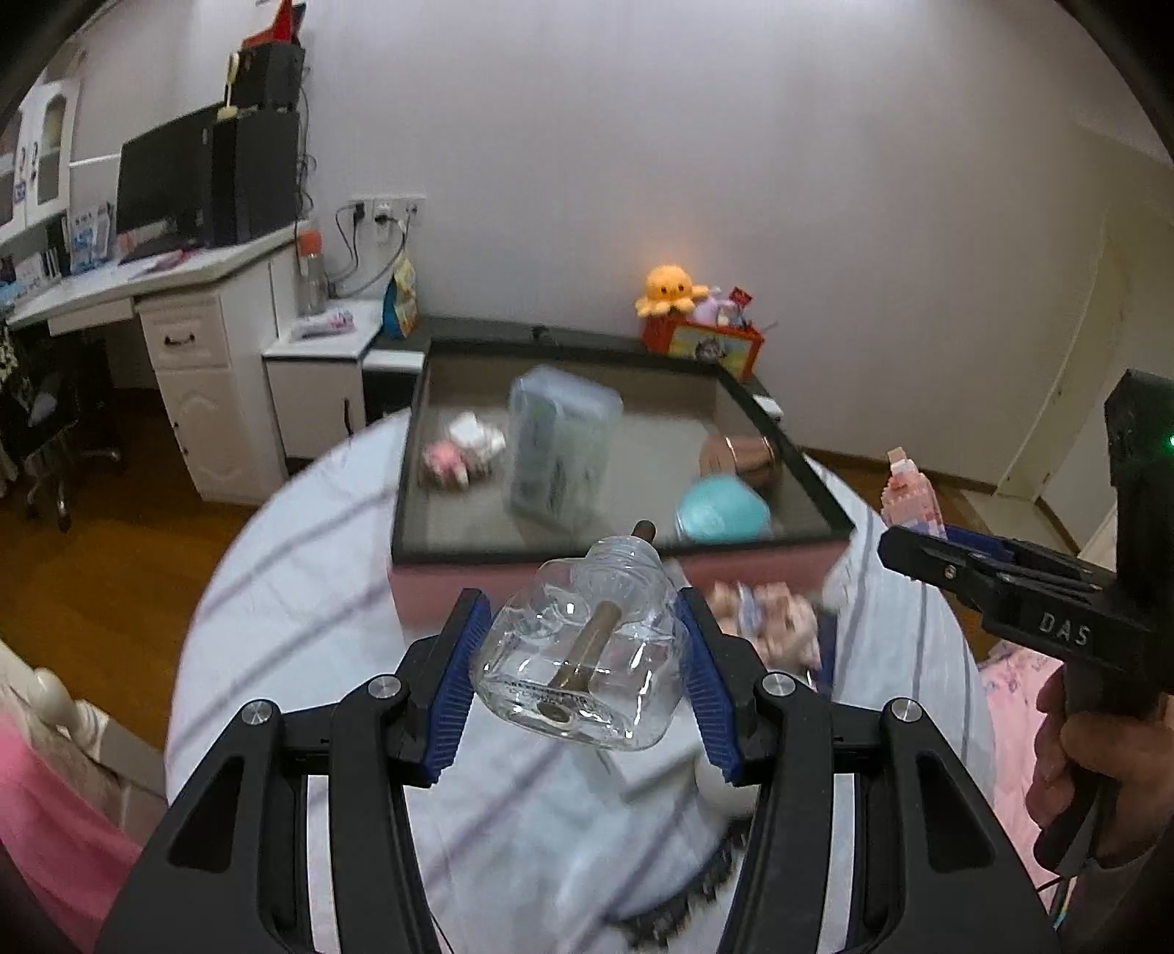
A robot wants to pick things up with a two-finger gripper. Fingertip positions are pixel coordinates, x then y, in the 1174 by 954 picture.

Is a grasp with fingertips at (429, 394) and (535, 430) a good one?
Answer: No

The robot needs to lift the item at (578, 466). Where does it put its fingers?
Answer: [[492, 432], [624, 437]]

